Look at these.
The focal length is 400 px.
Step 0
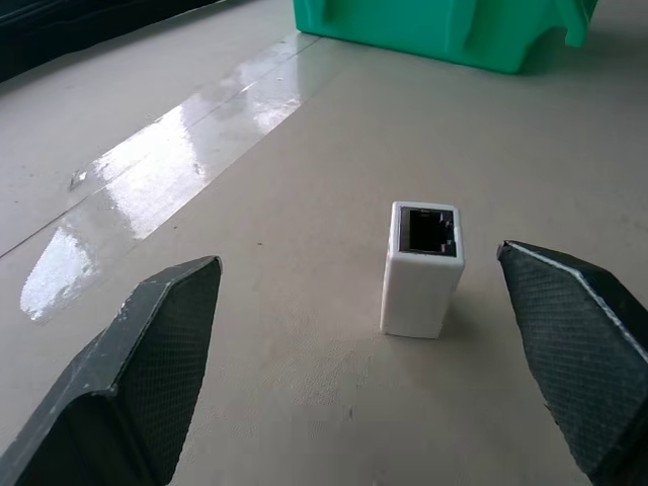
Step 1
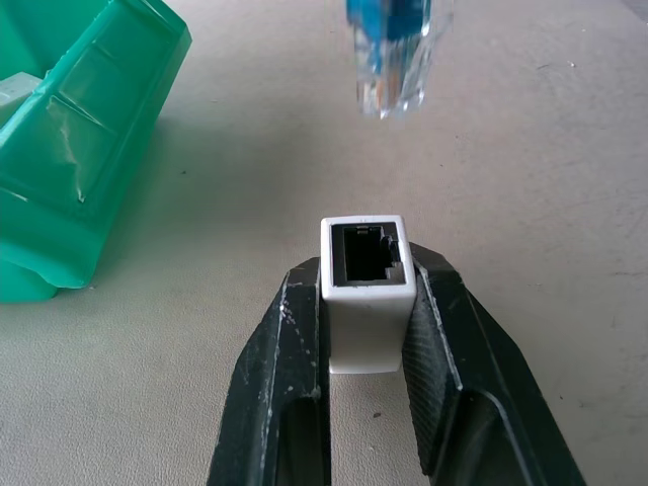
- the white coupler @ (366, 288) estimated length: 3.7 cm
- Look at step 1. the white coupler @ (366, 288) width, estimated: 1.8 cm
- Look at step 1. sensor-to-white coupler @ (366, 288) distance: 7.6 cm
